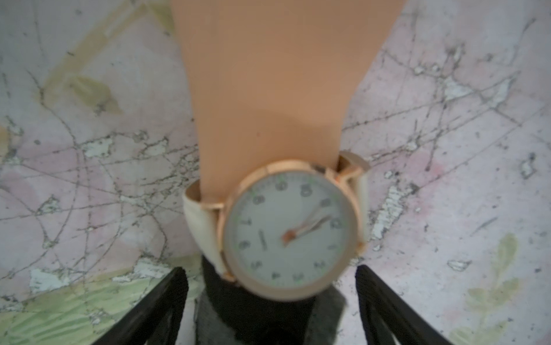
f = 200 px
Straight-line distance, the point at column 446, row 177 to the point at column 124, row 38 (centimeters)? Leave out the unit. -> 16.6
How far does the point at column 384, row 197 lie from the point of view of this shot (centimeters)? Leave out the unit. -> 10.7
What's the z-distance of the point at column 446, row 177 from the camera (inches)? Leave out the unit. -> 4.2
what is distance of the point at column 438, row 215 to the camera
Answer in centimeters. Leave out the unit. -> 11.4
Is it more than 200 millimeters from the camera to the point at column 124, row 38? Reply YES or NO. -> NO
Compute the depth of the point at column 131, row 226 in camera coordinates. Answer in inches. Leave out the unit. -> 3.8
